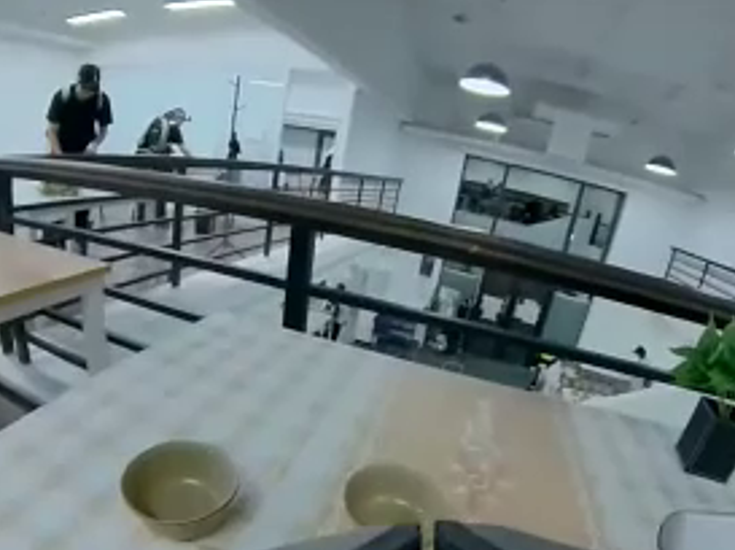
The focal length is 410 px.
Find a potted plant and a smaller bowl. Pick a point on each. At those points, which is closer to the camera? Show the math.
Potted plant: at (730, 368), depth ≈ 50.9 cm
Smaller bowl: at (383, 497), depth ≈ 44.6 cm
Depths: 44.6 < 50.9
Closer: smaller bowl
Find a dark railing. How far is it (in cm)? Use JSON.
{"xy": [270, 203], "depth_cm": 96.2}
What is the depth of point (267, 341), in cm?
77.8
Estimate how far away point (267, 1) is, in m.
2.425
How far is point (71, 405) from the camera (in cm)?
45.8
